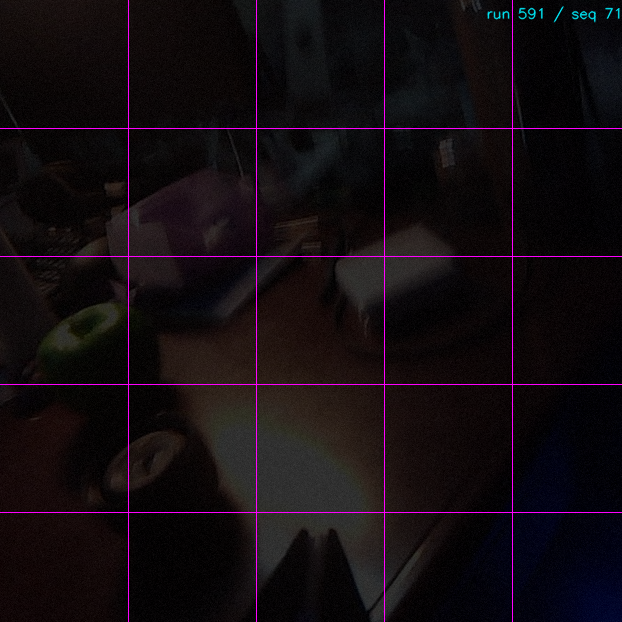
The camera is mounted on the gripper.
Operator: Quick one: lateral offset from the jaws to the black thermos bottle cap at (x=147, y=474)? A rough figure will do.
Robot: 11 centimetres to the left
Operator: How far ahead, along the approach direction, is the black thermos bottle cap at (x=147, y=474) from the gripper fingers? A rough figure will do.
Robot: around 16 centimetres
